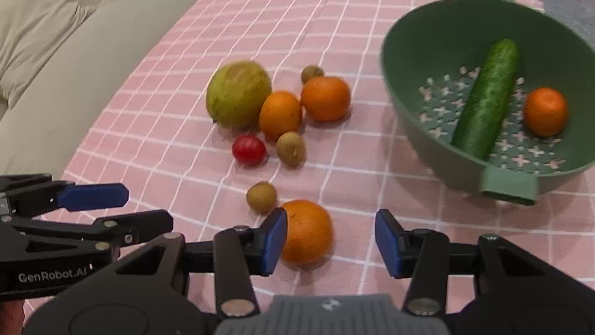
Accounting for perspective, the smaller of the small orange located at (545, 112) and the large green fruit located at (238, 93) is the small orange.
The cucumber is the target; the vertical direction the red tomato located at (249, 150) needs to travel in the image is up.
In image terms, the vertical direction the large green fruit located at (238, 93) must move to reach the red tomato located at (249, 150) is down.
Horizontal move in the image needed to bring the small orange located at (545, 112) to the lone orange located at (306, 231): left.
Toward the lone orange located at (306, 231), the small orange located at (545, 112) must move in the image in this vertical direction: down.
